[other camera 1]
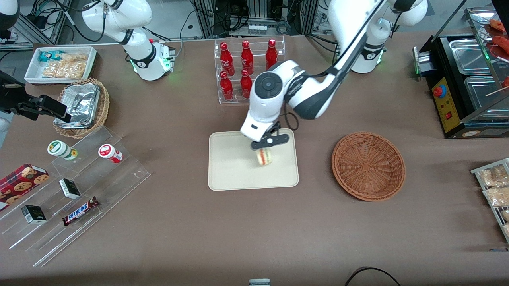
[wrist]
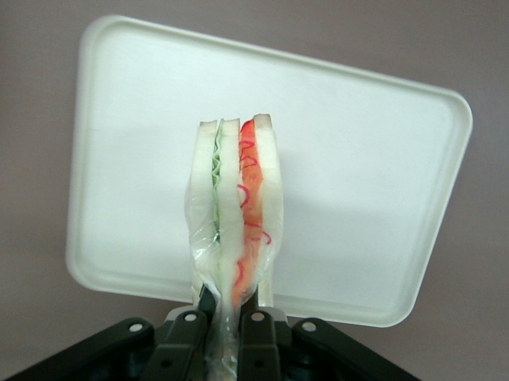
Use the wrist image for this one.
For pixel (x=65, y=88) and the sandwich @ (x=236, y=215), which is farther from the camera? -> pixel (x=65, y=88)
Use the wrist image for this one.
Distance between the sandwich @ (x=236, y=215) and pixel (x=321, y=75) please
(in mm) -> 204
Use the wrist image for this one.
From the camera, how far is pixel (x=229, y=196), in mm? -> 158
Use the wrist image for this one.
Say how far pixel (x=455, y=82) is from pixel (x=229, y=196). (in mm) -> 284
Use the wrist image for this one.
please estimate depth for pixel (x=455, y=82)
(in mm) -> 307
